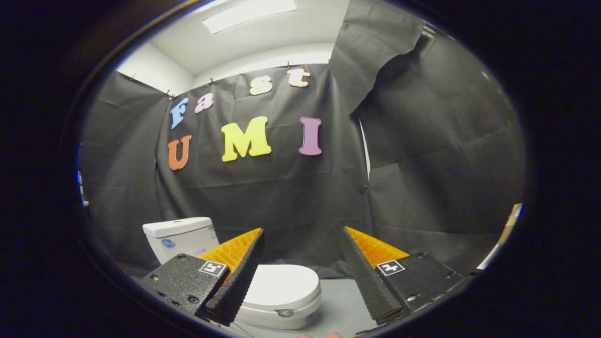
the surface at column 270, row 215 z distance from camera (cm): 103.7
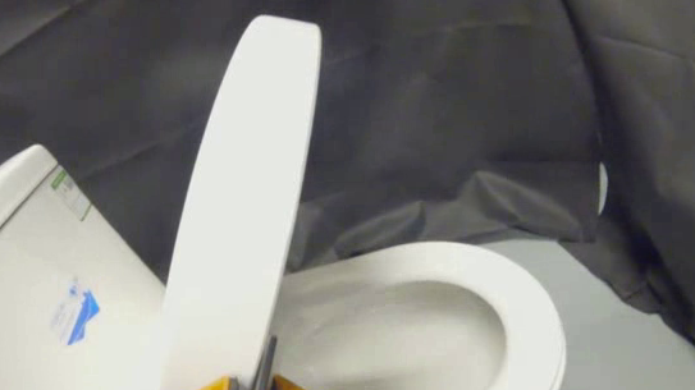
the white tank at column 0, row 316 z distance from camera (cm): 25.9
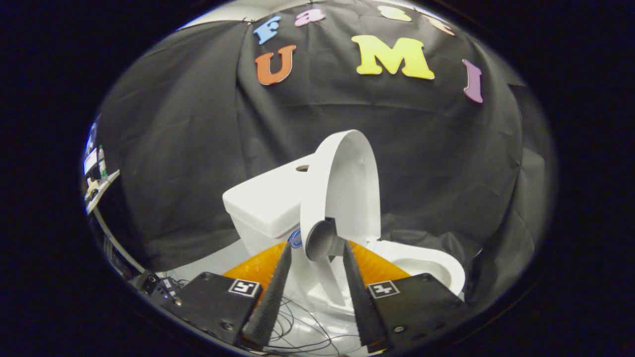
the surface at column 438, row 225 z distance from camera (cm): 83.2
